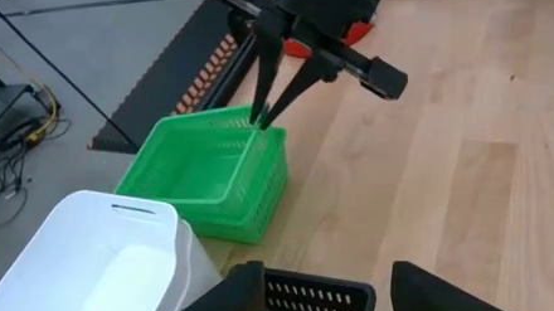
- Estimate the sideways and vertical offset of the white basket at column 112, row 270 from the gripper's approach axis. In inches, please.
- The sideways and vertical offset from the gripper's axis to the white basket at column 112, row 270 is 7.5in left and 5.5in down.
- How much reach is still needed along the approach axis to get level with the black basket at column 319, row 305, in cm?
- Measured along the approach axis, the fingertips are short of the black basket at column 319, row 305 by 18.3cm.
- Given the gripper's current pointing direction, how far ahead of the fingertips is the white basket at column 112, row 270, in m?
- The gripper's remaining advance to be level with the white basket at column 112, row 270 is 0.269m.
